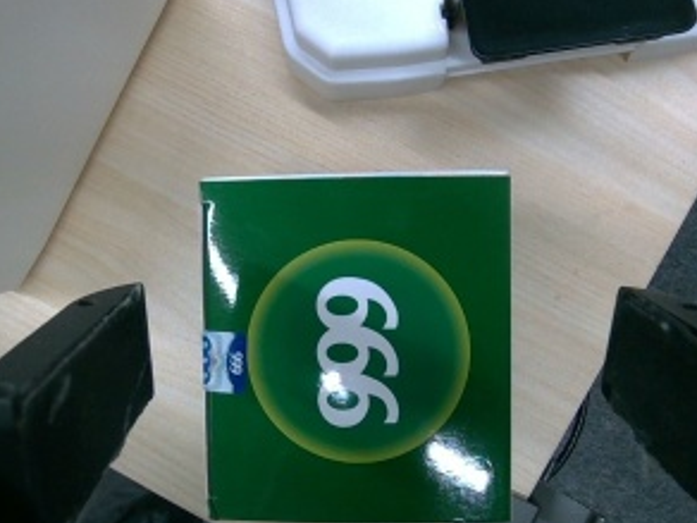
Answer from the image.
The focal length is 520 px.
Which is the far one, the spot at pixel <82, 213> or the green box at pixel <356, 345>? The spot at pixel <82, 213> is farther.
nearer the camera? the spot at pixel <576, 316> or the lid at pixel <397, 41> The lid at pixel <397, 41> is closer.
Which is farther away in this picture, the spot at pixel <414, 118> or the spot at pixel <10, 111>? It's the spot at pixel <414, 118>.
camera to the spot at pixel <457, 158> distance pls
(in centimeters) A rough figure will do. 20 centimetres or so.
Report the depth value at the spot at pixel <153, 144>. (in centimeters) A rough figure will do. The spot at pixel <153, 144> sits about 20 centimetres away.
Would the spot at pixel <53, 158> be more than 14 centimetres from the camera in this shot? yes
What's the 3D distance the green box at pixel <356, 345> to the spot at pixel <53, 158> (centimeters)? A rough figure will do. Best guess: 13 centimetres.
